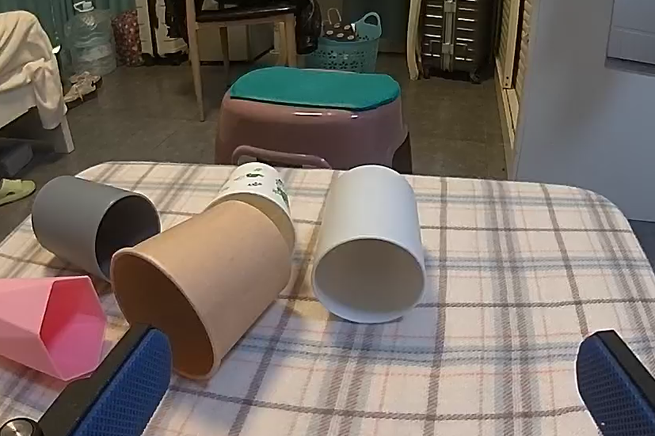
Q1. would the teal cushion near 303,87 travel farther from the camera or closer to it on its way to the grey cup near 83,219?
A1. closer

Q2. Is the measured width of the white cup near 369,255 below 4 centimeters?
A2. no

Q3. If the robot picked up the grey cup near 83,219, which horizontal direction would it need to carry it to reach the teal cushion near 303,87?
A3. right

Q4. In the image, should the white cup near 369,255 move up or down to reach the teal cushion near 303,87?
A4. up

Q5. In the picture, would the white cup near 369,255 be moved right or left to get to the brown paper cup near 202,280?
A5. left

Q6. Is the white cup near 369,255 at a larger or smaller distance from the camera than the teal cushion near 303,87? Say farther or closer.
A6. closer

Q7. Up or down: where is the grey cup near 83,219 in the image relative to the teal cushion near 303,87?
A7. down

